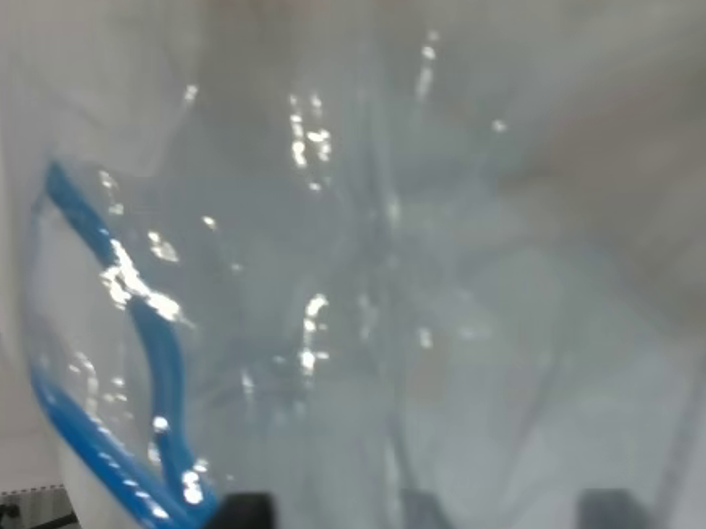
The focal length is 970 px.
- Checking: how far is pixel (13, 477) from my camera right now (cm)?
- Approx. 143.5 centimeters
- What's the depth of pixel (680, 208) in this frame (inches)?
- Approx. 6.7 inches
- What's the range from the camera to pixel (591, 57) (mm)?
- Approx. 189 millimeters
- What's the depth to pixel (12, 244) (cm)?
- Approx. 72.6 centimeters
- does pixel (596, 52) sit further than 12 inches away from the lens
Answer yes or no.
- No
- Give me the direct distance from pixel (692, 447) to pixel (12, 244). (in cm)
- Approx. 63.9 centimeters
